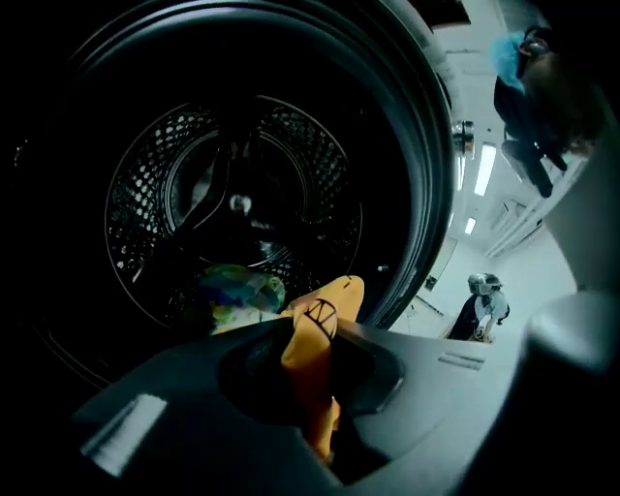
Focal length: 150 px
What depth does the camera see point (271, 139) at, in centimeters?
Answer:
It's 40.6 cm away.
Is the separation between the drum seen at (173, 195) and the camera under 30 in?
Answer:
Yes
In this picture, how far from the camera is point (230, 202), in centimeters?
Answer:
45.9 cm, roughly.
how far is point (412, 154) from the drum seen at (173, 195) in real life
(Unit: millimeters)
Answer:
Roughly 573 mm in a straight line.
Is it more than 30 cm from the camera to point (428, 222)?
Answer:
No
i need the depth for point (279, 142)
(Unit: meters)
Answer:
Close to 0.416 m.
